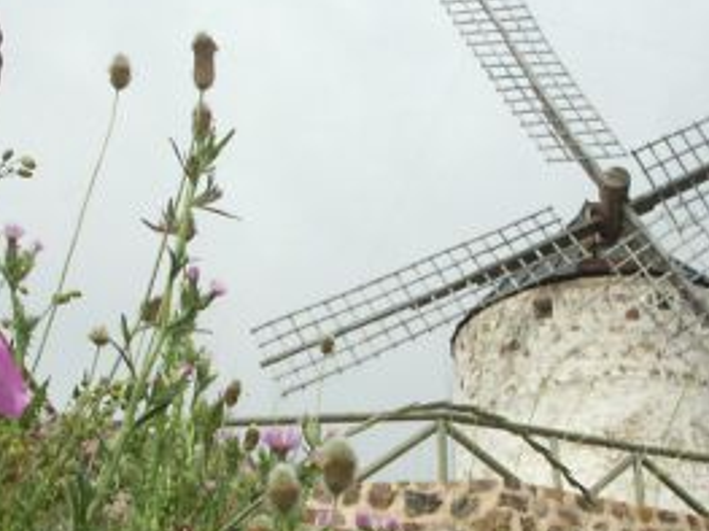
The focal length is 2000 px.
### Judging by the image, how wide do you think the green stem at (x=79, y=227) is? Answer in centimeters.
roughly 0.2 cm

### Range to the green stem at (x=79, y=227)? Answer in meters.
Looks like 0.755 m.

